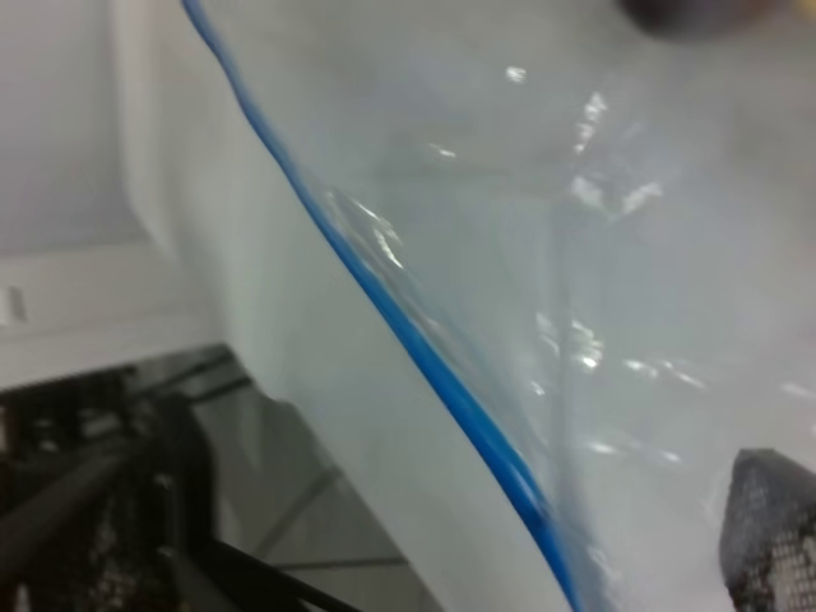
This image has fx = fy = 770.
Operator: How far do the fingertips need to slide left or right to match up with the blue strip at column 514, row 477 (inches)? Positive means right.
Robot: 1.7
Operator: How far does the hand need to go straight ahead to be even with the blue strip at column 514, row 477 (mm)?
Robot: 151
